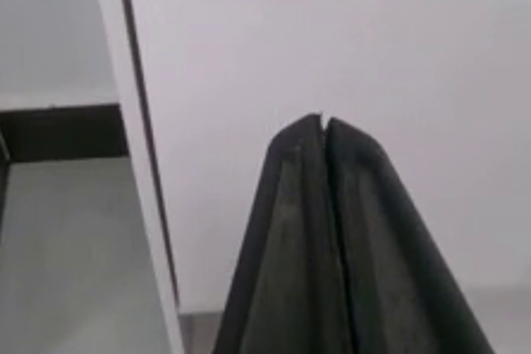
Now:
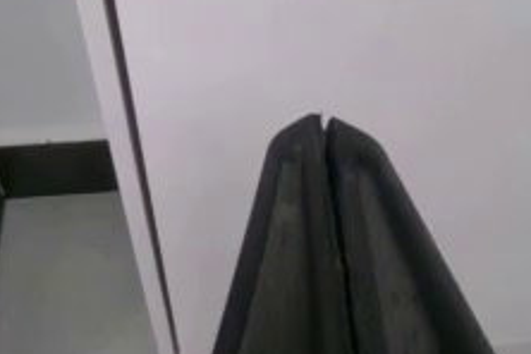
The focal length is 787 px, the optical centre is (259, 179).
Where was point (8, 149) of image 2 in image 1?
[14, 114]
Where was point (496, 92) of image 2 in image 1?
[465, 24]
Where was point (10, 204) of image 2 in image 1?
[16, 169]
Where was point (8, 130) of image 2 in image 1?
[15, 95]
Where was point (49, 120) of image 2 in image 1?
[54, 87]
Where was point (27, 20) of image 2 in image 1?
out of view
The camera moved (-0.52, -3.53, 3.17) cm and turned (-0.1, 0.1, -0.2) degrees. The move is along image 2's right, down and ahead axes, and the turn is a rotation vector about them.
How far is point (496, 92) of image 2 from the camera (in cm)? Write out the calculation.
Same point in image 1: (465, 24)
Lens distortion: small
Without the rotation = (465, 24) rotated by (0.1, -0.1, 0.2) degrees = (464, 23)
Shift in y = 23 - 92 = -69 px
Pixels from centre = 23 - 179 = -156 px
Depth = (focal length * move down - pixels from centre * move ahead) / shift = (787 * (-3.53) - (-156) * 3.17) / (-69) = (-2778.11 - (-494.52)) / (-69) = -2283.59 / (-69) = 33.1 cm
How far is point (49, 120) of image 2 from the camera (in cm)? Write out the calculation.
Same point in image 1: (54, 87)
Lens distortion: small
Without the rotation = (54, 87) rotated by (0.1, -0.1, 0.2) degrees = (53, 85)
Shift in y = 85 - 120 = -35 px
Pixels from centre = 85 - 179 = -94 px
Depth = (focal length * move down - pixels from centre * move ahead) / shift = (787 * (-3.53) - (-94) * 3.17) / (-35) = (-2778.11 - (-297.98)) / (-35) = -2480.13 / (-35) = 70.9 cm
